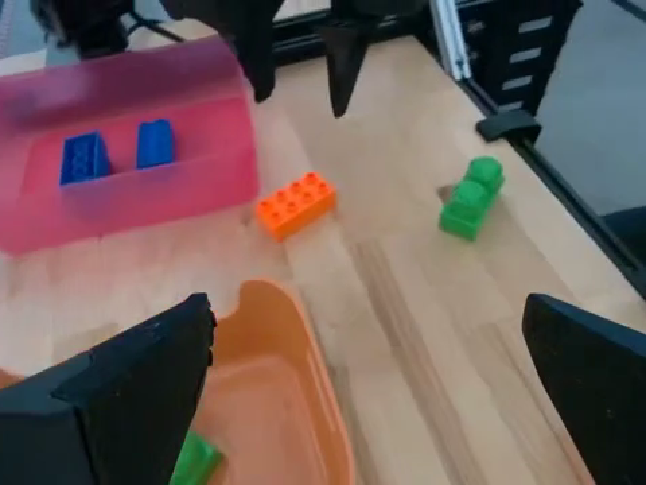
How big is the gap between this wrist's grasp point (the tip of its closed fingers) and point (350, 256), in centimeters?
24.0

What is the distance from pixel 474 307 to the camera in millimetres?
313

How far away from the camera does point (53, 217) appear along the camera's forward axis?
35.3 centimetres

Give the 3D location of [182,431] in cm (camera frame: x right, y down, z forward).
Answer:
(-2.9, 3.9, 9.0)

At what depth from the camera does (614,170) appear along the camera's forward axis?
5.177 ft

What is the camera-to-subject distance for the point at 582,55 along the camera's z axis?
203.7 cm

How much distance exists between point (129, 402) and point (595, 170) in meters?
1.857

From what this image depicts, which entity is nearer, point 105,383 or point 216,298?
point 105,383

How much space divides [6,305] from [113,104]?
235 millimetres

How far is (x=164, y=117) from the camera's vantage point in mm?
473

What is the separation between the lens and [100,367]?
0.235 feet

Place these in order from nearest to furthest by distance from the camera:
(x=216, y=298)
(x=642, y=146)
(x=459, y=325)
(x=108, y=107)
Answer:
(x=459, y=325)
(x=216, y=298)
(x=108, y=107)
(x=642, y=146)

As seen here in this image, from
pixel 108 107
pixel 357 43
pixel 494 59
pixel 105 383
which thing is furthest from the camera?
pixel 494 59

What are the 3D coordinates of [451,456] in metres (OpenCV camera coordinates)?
(0.076, 0.127, 0.255)

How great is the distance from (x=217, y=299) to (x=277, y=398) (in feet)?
0.306

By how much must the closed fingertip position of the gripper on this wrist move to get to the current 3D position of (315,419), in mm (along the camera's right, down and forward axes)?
(-16, 90, 160)

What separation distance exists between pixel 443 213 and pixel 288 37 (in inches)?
13.19

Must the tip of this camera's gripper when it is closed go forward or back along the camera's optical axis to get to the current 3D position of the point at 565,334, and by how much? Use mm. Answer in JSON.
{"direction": "back", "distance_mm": 20}

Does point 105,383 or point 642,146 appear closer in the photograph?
point 105,383

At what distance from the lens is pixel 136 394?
0.073 meters

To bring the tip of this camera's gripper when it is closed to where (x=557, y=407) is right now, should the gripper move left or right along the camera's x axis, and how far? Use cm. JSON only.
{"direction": "right", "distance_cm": 3.9}

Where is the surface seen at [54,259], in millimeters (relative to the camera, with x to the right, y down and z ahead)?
(-230, 14, 374)

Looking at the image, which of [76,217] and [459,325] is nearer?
[459,325]

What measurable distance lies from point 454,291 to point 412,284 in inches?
1.21

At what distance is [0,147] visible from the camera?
41.4cm

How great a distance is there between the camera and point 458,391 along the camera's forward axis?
0.277m

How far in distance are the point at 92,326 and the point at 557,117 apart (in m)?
1.935
